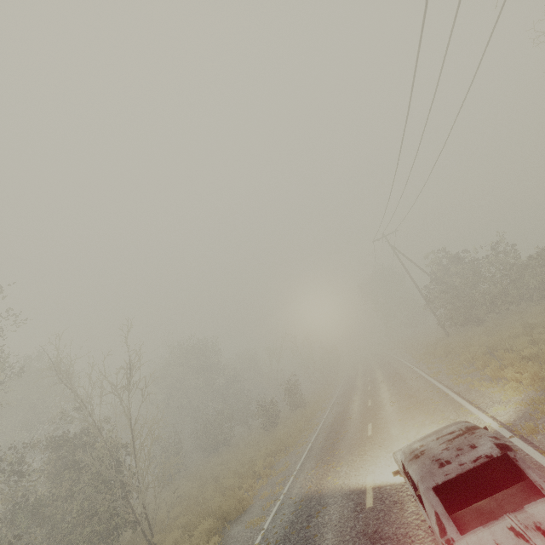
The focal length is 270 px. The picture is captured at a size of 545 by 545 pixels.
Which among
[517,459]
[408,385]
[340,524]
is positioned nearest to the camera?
[517,459]

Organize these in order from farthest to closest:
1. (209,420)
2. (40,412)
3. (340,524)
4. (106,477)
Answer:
(209,420) > (40,412) > (106,477) > (340,524)

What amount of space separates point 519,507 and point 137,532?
60.4 ft

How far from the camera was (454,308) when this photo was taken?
23.2m

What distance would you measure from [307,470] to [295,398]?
18.7m

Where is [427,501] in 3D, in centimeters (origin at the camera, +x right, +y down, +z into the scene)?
(207, 307, 365)

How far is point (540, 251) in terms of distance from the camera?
2016 centimetres

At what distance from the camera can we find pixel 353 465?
9016 mm

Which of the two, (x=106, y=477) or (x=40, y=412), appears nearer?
(x=106, y=477)

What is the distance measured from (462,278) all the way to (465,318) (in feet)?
11.1

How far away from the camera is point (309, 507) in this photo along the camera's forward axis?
7875mm

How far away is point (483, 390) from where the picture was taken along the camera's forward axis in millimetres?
10242

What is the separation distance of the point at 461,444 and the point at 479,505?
0.69 m

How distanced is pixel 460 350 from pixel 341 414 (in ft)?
28.4

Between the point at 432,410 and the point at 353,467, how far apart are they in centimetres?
382

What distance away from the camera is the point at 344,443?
11.6 m

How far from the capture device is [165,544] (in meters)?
10.7

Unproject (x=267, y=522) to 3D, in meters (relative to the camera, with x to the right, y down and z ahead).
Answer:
(-0.15, 7.84, 8.55)

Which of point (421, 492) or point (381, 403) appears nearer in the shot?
point (421, 492)

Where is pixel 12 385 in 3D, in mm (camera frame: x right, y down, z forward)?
(-22838, 9905, 23922)

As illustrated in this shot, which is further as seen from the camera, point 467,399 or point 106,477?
point 106,477

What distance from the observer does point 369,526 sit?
5.73m
